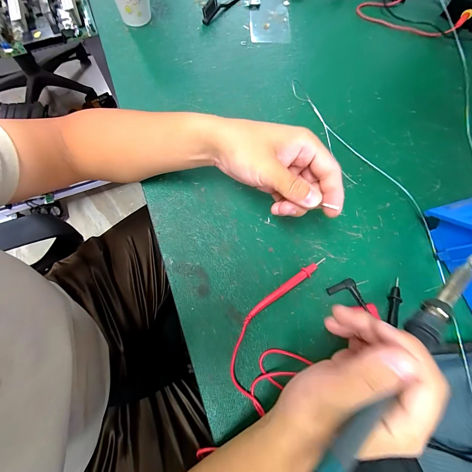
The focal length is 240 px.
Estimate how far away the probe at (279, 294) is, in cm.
29.2
